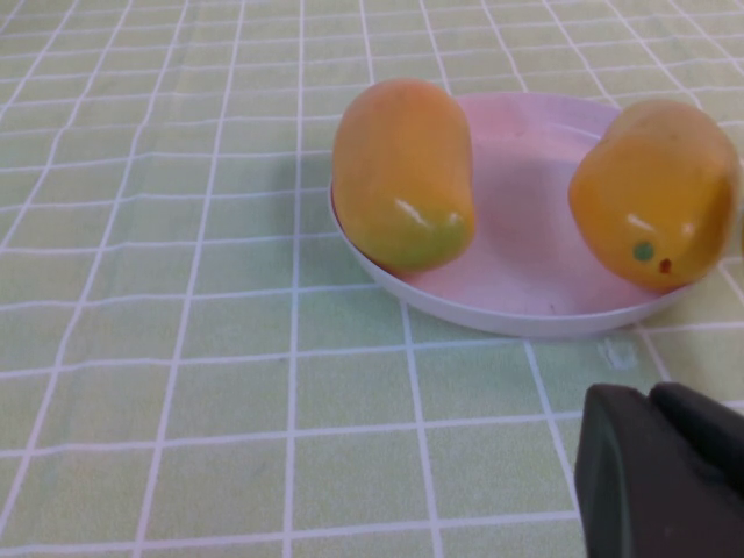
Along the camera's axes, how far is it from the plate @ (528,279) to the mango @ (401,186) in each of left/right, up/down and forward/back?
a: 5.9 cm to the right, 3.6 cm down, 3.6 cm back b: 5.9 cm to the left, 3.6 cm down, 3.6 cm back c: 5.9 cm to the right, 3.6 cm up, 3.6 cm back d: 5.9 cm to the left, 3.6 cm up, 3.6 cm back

d

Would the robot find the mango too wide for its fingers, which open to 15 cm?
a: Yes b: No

b

